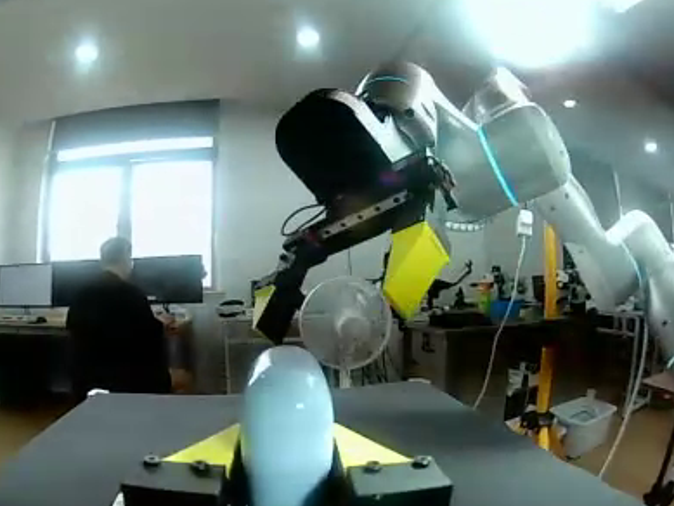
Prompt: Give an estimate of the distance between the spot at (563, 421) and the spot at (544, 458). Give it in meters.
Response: 1.40 m

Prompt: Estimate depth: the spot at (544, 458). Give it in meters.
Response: 0.33 m

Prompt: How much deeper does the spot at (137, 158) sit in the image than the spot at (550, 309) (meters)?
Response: 1.80 m

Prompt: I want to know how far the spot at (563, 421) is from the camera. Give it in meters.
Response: 1.33 m

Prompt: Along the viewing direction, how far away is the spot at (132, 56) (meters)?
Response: 1.96 m

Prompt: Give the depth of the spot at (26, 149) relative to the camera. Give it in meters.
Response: 2.32 m

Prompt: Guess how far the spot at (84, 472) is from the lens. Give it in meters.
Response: 0.28 m

